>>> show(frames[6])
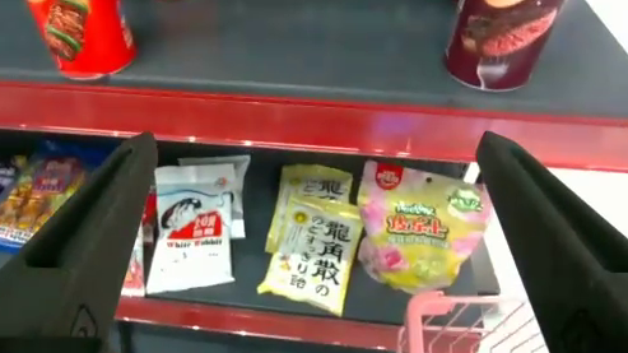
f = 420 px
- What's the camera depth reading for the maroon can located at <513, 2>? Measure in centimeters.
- About 27.6 centimetres
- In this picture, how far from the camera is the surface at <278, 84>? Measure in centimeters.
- About 31.6 centimetres
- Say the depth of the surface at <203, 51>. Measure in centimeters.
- About 34.6 centimetres
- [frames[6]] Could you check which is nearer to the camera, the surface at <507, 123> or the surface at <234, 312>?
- The surface at <507, 123>
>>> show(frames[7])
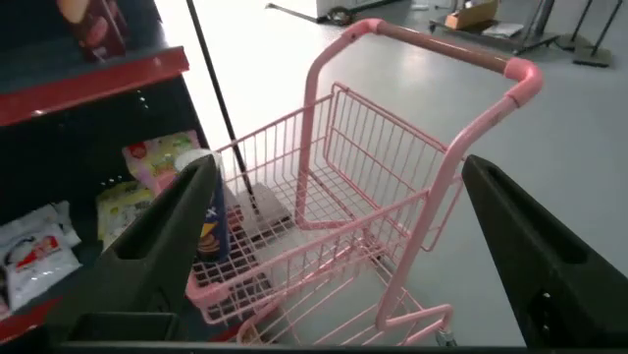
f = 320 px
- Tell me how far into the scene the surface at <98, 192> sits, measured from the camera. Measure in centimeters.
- About 91.0 centimetres
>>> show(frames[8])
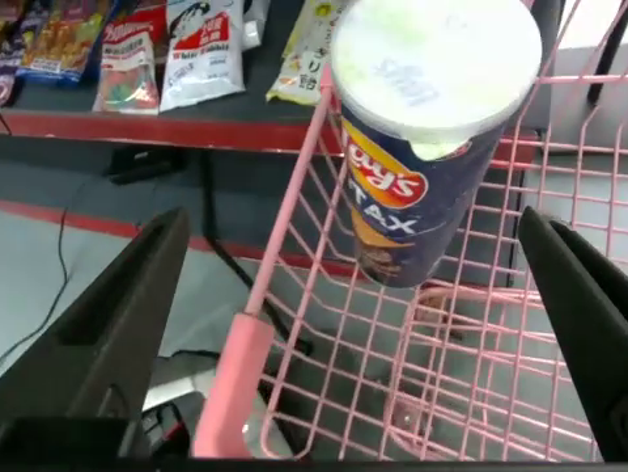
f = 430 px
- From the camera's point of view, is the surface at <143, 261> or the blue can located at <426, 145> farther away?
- The blue can located at <426, 145>
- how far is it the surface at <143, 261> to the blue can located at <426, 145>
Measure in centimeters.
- About 9.2 centimetres
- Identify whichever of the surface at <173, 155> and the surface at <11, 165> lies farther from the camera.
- The surface at <11, 165>
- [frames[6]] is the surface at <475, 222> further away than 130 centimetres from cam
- Nope
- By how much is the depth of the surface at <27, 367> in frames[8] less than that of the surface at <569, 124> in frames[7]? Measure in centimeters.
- 179.3 centimetres
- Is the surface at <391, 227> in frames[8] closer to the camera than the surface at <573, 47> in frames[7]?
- Yep
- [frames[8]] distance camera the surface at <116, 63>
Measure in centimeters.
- About 65.3 centimetres
